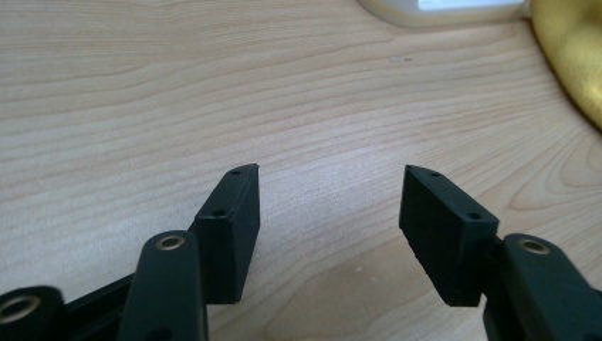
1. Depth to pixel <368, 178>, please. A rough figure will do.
About 0.14 m.
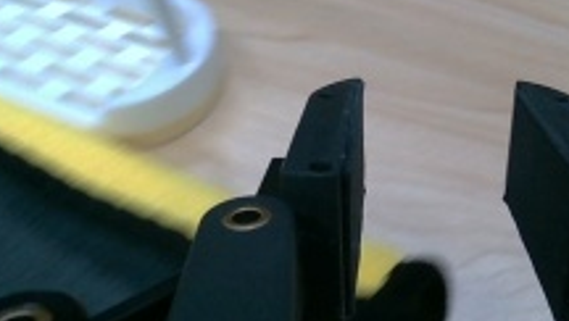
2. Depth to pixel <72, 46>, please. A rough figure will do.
About 0.25 m.
